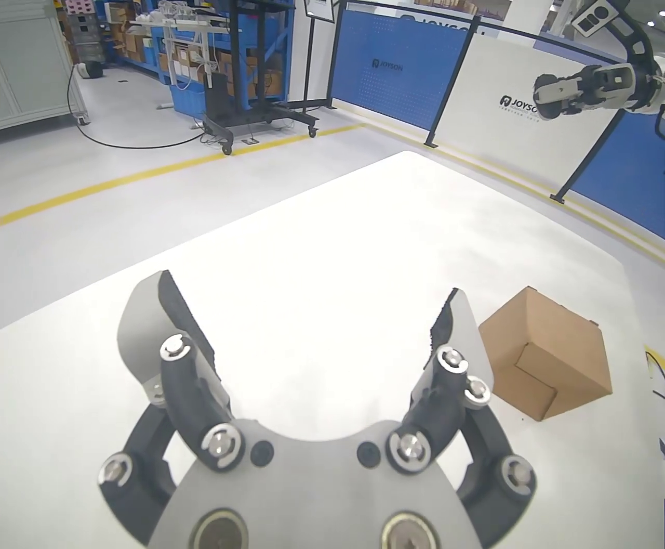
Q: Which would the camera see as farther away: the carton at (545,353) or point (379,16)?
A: point (379,16)
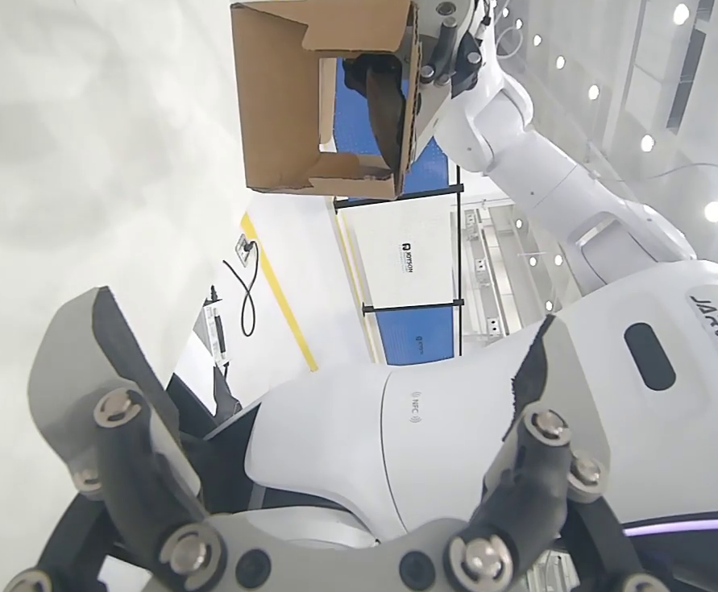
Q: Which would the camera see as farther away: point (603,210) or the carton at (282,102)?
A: point (603,210)
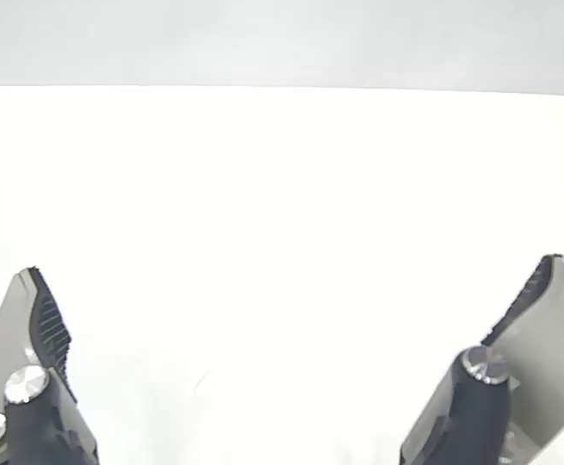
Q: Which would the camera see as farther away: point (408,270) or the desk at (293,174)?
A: desk at (293,174)
